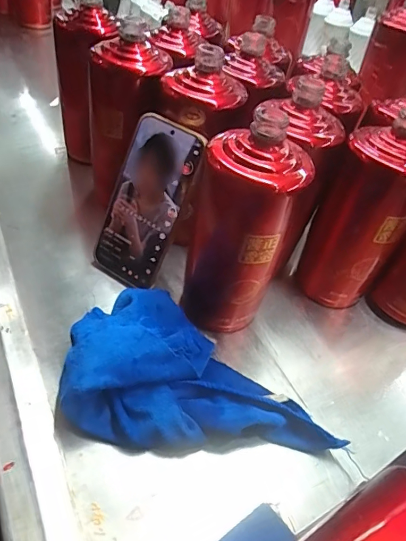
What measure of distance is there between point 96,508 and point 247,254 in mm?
203

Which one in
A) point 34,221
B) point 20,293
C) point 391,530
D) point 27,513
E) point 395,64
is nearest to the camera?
point 391,530

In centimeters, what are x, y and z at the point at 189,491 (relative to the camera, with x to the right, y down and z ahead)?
(-0.9, 16.0, 30.0)

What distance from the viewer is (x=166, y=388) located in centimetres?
32.1

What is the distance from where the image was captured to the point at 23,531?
0.842 feet

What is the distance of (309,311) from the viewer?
1.414ft

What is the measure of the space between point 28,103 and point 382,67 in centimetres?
93.9

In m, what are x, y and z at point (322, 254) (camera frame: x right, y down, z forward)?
(0.118, -0.016, 0.411)

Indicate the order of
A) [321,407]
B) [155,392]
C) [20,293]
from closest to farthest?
1. [155,392]
2. [321,407]
3. [20,293]

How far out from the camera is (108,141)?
0.454m

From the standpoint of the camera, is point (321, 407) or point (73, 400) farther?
point (321, 407)

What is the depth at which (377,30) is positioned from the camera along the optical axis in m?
0.557

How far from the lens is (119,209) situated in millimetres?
405

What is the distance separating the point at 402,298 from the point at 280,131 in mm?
231

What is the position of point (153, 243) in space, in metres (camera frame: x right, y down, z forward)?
(-0.047, -0.025, 0.395)

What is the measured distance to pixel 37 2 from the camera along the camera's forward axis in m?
0.778

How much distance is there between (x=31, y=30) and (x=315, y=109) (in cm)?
75.2

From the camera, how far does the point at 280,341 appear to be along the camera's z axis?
395 mm

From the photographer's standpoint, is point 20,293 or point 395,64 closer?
point 20,293

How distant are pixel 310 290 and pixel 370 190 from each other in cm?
12.8

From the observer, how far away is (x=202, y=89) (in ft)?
1.221

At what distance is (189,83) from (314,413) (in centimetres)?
31.0

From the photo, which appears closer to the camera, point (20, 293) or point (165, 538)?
point (165, 538)
